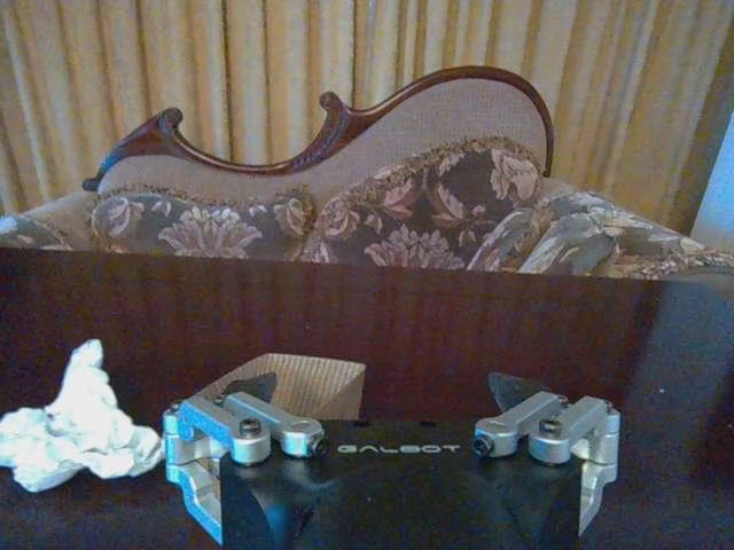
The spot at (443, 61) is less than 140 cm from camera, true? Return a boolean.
false
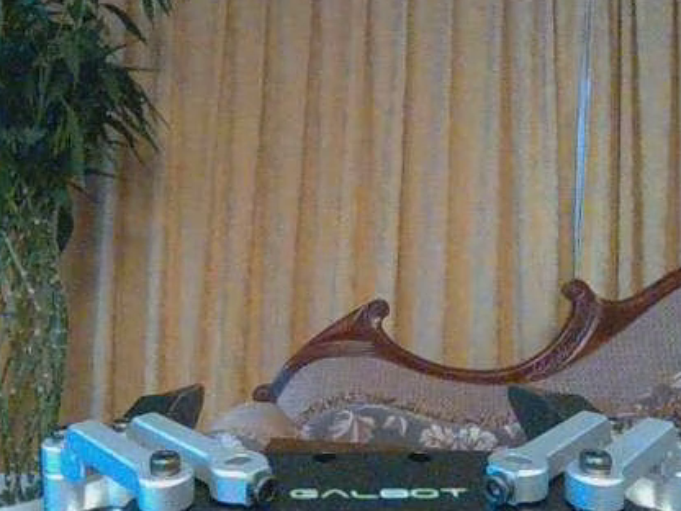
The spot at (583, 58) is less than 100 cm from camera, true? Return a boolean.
false
